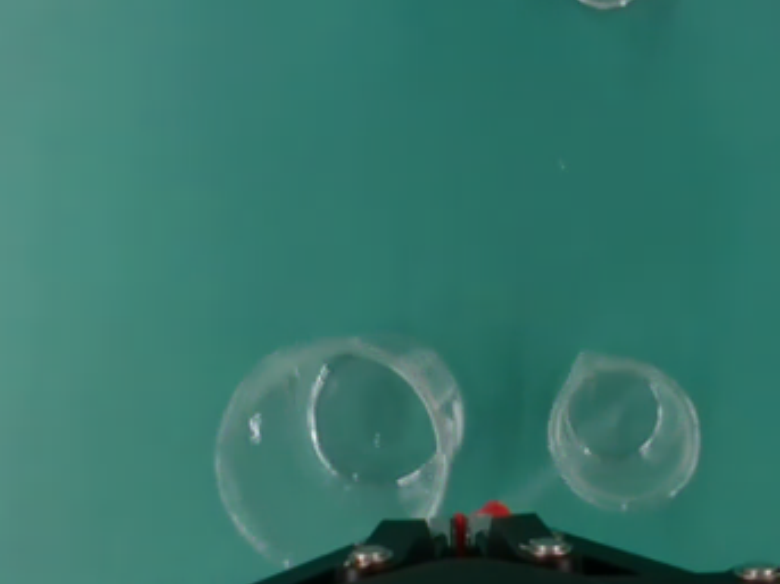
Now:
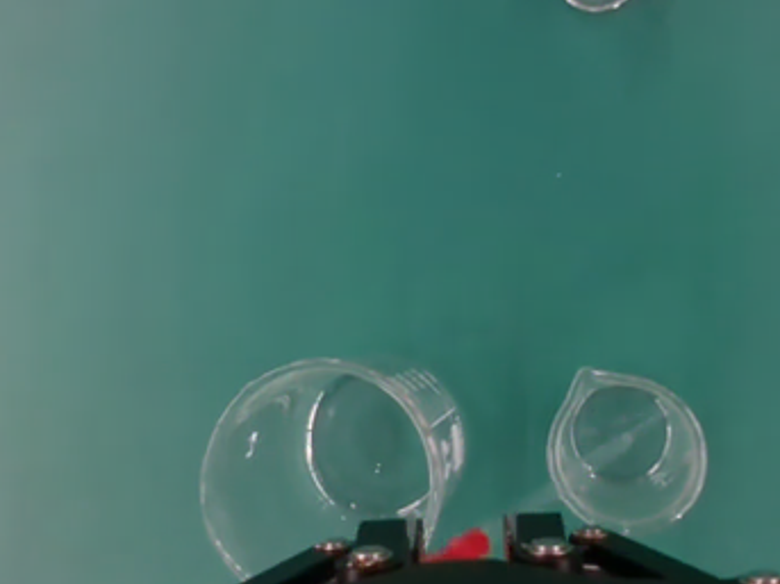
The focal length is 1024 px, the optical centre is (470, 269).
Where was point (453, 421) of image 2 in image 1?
[454, 399]
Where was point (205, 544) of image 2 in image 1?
[219, 513]
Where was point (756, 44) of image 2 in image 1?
[756, 45]
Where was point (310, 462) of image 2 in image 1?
[313, 437]
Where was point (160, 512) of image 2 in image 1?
[165, 481]
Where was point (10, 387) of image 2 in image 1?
[18, 356]
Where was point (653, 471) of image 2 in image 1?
[645, 449]
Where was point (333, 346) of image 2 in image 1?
[338, 324]
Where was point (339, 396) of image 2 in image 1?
[341, 372]
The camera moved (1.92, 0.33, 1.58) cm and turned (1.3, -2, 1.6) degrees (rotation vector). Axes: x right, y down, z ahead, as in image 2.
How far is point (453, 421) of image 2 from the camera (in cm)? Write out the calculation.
Match in image 1: (454, 399)
Lens distortion: small
Corrected for the turn = (454, 399) rotated by (-1.3, 2, -1.6) degrees = (494, 423)
Parallax in x = 494 - 453 = 41 px
Pixels from centre = 494 - 470 = 24 px
Depth = (focal length * move right - pixels from centre * move ahead) / parallax = (1024 * 1.92 - 24 * 1.58) / 41 = (1966.08 - 37.92) / 41 = 1928.16 / 41 = 47.0 cm
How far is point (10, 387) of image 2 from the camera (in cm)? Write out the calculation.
Match in image 1: (18, 356)
Lens distortion: small
Corrected for the turn = (18, 356) rotated by (-1.3, 2, -1.6) degrees = (62, 390)
Parallax in x = 62 - 10 = 52 px
Pixels from centre = 62 - 470 = -408 px
Depth = (focal length * move right - pixels from centre * move ahead) / parallax = (1024 * 1.92 - (-408) * 1.58) / 52 = (1966.08 - (-644.64)) / 52 = 2610.72 / 52 = 50.2 cm
